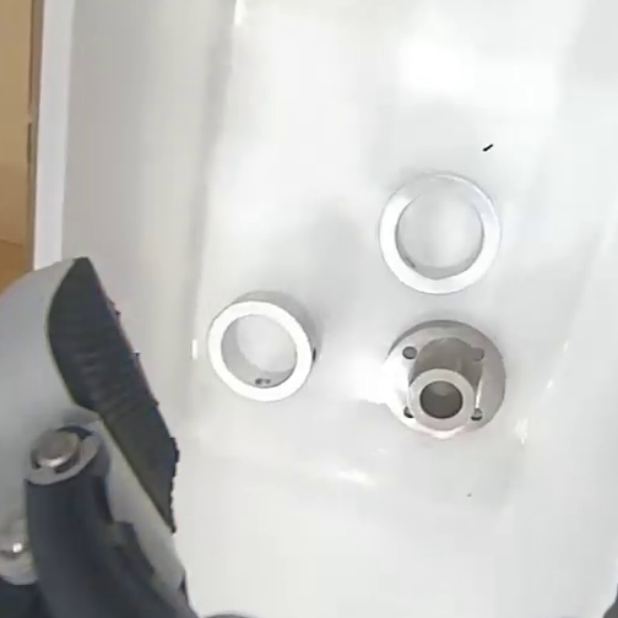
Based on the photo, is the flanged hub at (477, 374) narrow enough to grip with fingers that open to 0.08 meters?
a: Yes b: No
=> a
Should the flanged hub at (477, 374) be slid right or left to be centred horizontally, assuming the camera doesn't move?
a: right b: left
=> b
